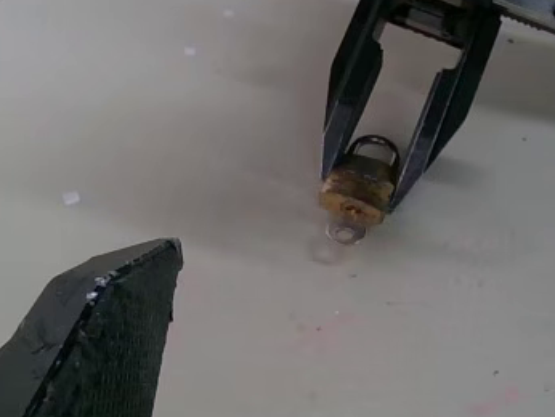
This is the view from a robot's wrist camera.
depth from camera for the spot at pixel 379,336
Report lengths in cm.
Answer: 18.4 cm
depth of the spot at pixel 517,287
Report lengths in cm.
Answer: 19.4 cm
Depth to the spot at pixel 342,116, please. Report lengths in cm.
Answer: 21.4 cm
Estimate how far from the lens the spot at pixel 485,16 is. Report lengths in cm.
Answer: 20.5 cm
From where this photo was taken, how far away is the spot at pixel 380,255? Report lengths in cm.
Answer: 20.3 cm
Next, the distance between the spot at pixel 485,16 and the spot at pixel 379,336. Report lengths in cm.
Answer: 11.1 cm
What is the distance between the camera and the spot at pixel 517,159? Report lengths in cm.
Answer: 23.4 cm
